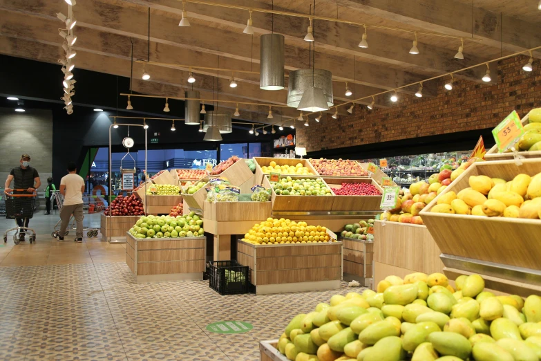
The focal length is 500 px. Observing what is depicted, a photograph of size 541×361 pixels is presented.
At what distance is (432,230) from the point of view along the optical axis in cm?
256

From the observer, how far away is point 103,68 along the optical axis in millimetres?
12883

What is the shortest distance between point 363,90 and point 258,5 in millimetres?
5992

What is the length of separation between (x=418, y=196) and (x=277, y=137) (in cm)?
1664

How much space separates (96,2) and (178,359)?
25.2 ft

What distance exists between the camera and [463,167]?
313 centimetres

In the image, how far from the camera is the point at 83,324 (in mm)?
4445

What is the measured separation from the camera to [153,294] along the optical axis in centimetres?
571

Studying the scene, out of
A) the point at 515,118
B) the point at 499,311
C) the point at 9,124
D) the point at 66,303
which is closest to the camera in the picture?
the point at 499,311

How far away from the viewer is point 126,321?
4.56 m

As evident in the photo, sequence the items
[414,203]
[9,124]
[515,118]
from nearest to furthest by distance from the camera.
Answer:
[515,118], [414,203], [9,124]

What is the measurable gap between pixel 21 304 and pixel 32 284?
40.9 inches

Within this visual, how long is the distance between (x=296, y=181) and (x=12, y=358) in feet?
14.4

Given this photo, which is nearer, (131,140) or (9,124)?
(131,140)

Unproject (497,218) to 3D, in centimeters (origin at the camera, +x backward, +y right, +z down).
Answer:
(-215, 98, 17)

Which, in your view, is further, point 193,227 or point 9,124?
point 9,124

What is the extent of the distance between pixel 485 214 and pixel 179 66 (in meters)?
7.44

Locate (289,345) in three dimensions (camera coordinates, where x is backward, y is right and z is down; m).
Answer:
(-2.23, 0.09, 0.74)

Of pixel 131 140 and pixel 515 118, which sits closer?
pixel 515 118

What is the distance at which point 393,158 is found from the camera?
13.4 meters

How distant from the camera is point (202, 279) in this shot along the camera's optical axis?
261 inches

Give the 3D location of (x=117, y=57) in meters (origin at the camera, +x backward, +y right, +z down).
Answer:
(-12.88, -3.98, -3.18)

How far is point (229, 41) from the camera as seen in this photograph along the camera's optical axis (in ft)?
33.7
